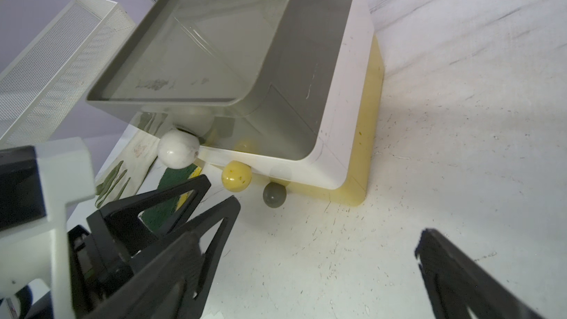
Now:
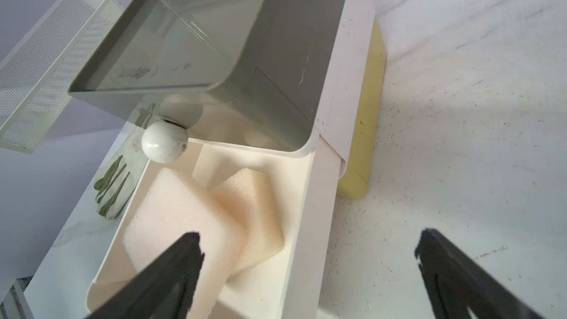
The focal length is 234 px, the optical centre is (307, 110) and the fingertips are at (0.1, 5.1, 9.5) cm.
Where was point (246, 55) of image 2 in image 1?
[262, 75]
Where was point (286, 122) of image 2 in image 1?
[294, 134]
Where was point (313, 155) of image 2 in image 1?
[316, 164]
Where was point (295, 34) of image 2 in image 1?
[303, 54]
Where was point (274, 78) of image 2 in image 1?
[285, 94]
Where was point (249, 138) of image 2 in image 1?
[258, 147]
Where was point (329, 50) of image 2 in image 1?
[332, 66]
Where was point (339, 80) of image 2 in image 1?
[341, 94]
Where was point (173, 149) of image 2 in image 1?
[187, 156]
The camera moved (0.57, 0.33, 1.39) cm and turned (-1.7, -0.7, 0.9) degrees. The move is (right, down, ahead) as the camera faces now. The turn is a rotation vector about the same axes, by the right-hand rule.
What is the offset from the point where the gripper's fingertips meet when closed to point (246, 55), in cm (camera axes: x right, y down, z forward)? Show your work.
Same point in image 1: (262, 75)
Lens distortion: small
With the camera's turn undone = (262, 75) rotated by (1.7, 0.7, -0.9) degrees = (264, 69)
Disparity in x = 264 - 246 = 18 px
Pixels from centre = 264 - 307 = -43 px
Depth = (focal length · move right - pixels from centre · move ahead) / disparity = (234 · 0.57 - (-43) · 1.39) / 18 = (133.38 - (-59.77)) / 18 = 193.15 / 18 = 10.7 cm
Right of the camera ≈ -2.8 cm
Down from the camera ≈ -2.3 cm
Offset = (right, down, depth) - fingertips = (-2.8, -2.3, 10.7) - (0.1, 5.1, 9.5) = (-2.9, -7.4, 1.2) cm
Would the fingertips close on that exact spot? no
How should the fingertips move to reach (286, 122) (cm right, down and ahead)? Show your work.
Same point in image 1: (294, 134)
Lens distortion: small
With the camera's turn undone = (294, 134) rotated by (1.7, 0.7, -0.9) degrees = (297, 127)
Disparity in x = 297 - 286 = 11 px
Pixels from centre = 297 - 307 = -10 px
Depth = (focal length · move right - pixels from centre · move ahead) / disparity = (234 · 0.57 - (-10) · 1.39) / 11 = (133.38 - (-13.9)) / 11 = 147.28 / 11 = 13.4 cm
Right of the camera = (x - centre x) · depth / focal length = (286 - 307) · 13.4 / 234 = -1.2 cm
Down from the camera = (y - centre y) · depth / focal length = (122 - 110) · 13.4 / 234 = 0.7 cm
Offset = (right, down, depth) - fingertips = (-1.2, 0.7, 13.4) - (0.1, 5.1, 9.5) = (-1.3, -4.4, 3.9) cm
Would the fingertips close on that exact spot? no
